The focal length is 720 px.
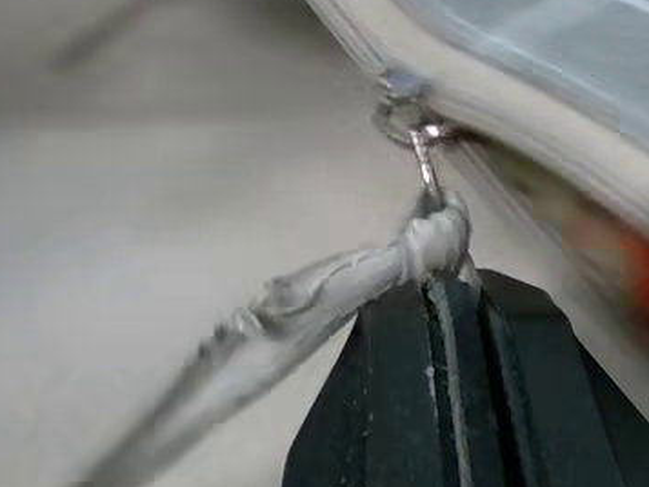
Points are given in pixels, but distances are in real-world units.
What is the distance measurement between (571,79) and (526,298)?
1.42 inches

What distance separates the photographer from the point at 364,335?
0.07 meters

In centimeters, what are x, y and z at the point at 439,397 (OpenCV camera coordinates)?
(1.1, 1.5, 6.8)

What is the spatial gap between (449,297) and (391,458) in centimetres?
2.3

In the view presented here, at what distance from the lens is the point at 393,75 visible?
100 mm

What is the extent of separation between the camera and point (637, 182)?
0.278 ft

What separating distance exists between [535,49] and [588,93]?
0.052ft

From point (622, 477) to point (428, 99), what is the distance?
0.06 metres

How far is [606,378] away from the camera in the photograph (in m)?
0.07

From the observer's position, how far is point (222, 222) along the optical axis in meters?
0.17

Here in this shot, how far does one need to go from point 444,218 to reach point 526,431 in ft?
0.12

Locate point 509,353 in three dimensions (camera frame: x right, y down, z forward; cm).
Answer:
(1.9, 1.1, 7.1)

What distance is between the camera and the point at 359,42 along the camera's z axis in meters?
0.11

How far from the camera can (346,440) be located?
0.217ft

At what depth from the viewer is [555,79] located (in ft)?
0.31

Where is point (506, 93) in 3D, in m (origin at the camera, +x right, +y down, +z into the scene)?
(0.025, -0.020, 0.095)

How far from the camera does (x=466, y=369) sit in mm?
71
